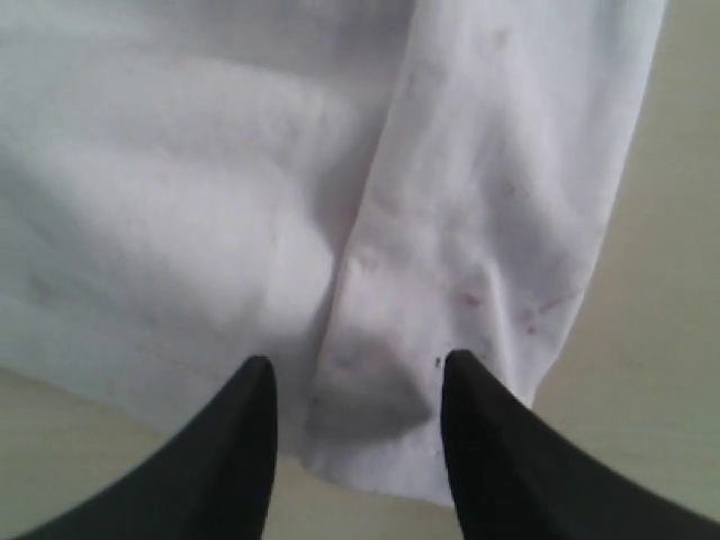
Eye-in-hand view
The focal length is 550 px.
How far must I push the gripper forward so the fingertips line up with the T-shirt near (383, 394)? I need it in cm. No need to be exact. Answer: 2 cm.
